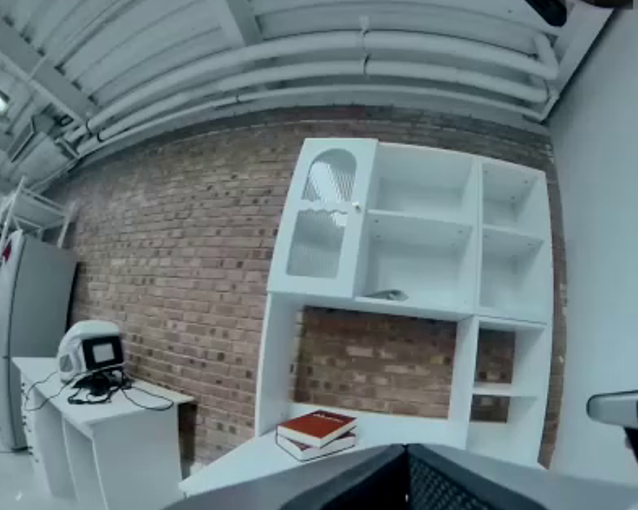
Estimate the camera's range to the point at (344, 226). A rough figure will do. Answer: 85 centimetres
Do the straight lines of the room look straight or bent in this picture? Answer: Bent, as with a wide-angle lens
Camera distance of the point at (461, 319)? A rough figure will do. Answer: 76 centimetres
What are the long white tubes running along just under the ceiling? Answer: Pipes
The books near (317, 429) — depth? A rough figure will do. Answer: 64 centimetres
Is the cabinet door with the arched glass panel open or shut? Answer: The door with the arched glass panel is shut.
